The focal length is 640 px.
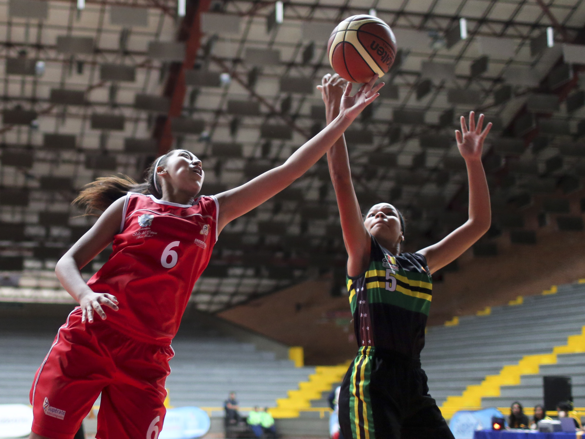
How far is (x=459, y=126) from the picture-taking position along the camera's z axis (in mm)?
18762

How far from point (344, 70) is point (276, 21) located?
36.3ft

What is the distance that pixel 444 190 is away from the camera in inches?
880

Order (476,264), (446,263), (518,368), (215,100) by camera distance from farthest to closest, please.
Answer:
1. (476,264)
2. (215,100)
3. (518,368)
4. (446,263)

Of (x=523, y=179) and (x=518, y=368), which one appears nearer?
(x=518, y=368)

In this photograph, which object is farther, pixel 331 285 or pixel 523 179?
pixel 331 285

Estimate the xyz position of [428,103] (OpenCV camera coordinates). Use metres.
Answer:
(3.90, -3.32, 18.47)

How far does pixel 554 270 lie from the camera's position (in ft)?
66.7

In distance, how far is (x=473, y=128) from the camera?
3.15 metres

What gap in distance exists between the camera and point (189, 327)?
24.3 meters

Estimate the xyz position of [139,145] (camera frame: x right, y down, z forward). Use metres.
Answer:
(-3.86, -1.86, 16.11)

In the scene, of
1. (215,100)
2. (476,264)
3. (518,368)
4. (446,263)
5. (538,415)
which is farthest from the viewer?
(476,264)

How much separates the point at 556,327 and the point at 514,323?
7.20ft

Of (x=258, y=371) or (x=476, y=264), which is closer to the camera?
(x=258, y=371)

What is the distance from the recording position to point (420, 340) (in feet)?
8.38

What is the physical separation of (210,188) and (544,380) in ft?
35.4

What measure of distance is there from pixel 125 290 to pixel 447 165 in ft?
53.0

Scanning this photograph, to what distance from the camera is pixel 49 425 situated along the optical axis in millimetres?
1908

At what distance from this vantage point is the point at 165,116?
57.3 feet

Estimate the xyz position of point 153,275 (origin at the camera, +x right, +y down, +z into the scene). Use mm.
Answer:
(-452, 181, 2084)

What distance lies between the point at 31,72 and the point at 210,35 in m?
4.08

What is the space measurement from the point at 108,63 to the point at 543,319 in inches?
509

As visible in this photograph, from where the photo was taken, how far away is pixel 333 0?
50.7 feet
